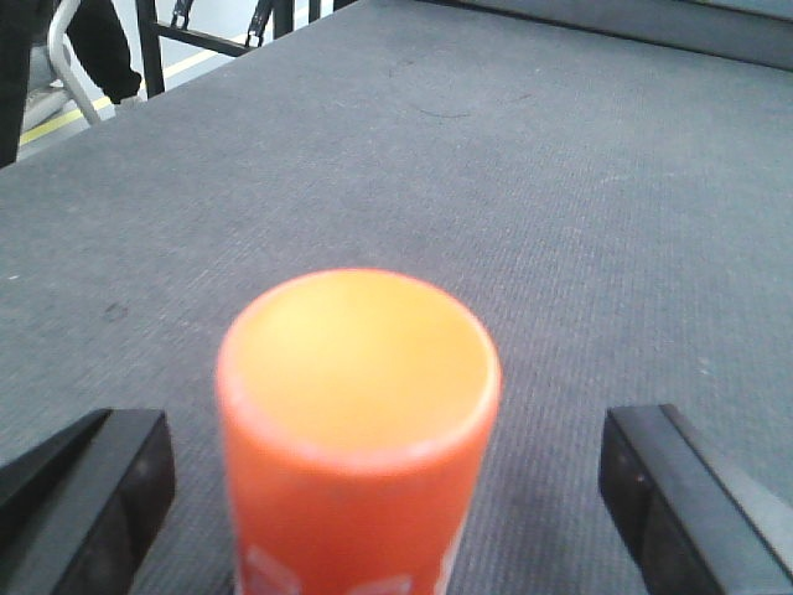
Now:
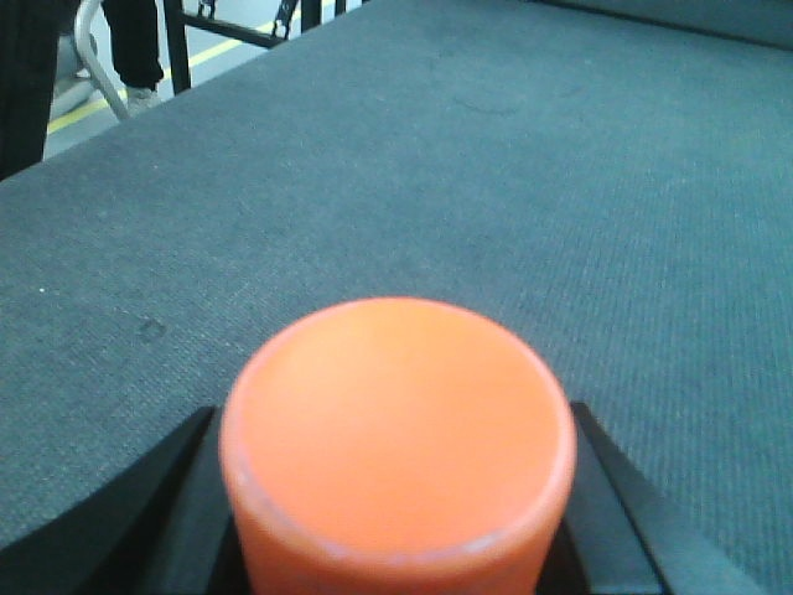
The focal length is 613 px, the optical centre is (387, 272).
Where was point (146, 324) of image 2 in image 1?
[111, 306]
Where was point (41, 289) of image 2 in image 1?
[13, 276]
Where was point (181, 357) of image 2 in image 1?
[143, 335]
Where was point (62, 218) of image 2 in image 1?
[33, 214]
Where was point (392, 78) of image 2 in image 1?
[352, 85]
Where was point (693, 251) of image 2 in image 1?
[619, 240]
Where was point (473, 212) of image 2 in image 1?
[421, 207]
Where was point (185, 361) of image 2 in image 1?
[146, 338]
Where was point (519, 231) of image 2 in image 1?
[462, 223]
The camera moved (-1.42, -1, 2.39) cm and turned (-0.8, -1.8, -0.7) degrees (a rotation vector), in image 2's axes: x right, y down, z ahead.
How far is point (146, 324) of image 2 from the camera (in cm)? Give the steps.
Match in image 1: (111, 306)
Lens distortion: small
Without the rotation = (111, 306) rotated by (0.8, 1.8, 0.7) degrees = (134, 294)
Disparity in y = 294 - 324 = -30 px
Pixels from centre = 294 - 272 = 22 px
Depth = (focal length · move down - pixels from centre · move ahead) / disparity = (613 · (-1) - 22 · 2.39) / (-30) = (-613 - 52.58) / (-30) = -665.58 / (-30) = 22.2 cm
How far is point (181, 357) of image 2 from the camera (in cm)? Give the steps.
Match in image 1: (143, 335)
Lens distortion: small
Without the rotation = (143, 335) rotated by (0.8, 1.8, 0.7) degrees = (165, 323)
Disparity in y = 323 - 357 = -34 px
Pixels from centre = 323 - 272 = 51 px
Depth = (focal length · move down - pixels from centre · move ahead) / disparity = (613 · (-1) - 51 · 2.39) / (-34) = (-613 - 121.89) / (-34) = -734.89 / (-34) = 21.6 cm
